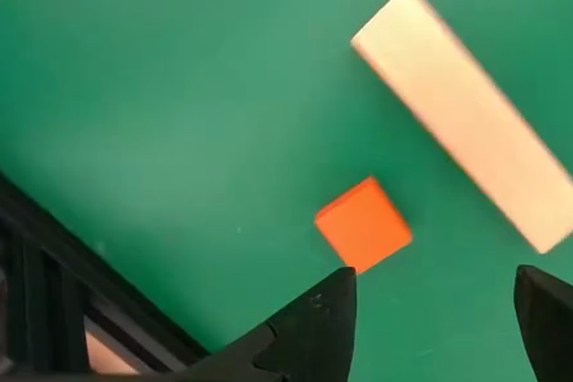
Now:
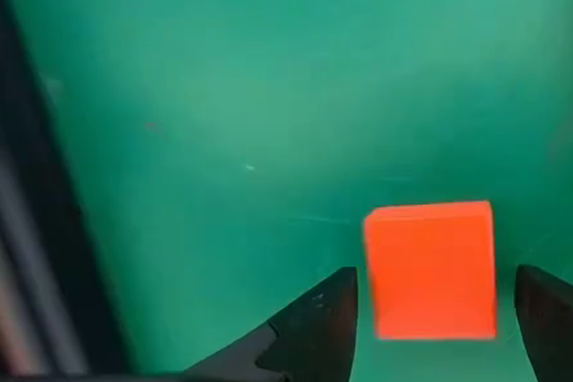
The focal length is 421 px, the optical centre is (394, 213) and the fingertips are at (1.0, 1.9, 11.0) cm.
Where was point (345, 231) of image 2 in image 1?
[309, 233]
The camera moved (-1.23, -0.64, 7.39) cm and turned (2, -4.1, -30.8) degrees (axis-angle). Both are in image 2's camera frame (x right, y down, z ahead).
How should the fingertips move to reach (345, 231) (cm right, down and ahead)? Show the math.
Same point in image 1: (309, 233)
Lens distortion: small
With the camera's turn undone = (309, 233) rotated by (-2, 4.1, 30.8) degrees = (336, 209)
Shift in y = 209 − 231 = -22 px
Pixels from centre = 209 − 213 = -4 px
Depth = (focal length × move down − pixels from centre × move ahead) ÷ shift = (421 × (-0.64) − (-4) × 7.39) ÷ (-22) = (-269.44 − (-29.56)) ÷ (-22) = -239.88 ÷ (-22) = 10.9 cm
Right of the camera = (x − centre x) × depth ÷ focal length = (345 − 394) × 10.9 ÷ 421 = -1.3 cm
Down from the camera = (y − centre y) × depth ÷ focal length = (231 − 213) × 10.9 ÷ 421 = 0.5 cm
Offset = (right, down, depth) − fingertips = (-1.3, 0.5, 10.9) − (1.0, 1.9, 11.0) = (-2.3, -1.4, -0.1) cm
Is that point where the fingertips would close? maybe
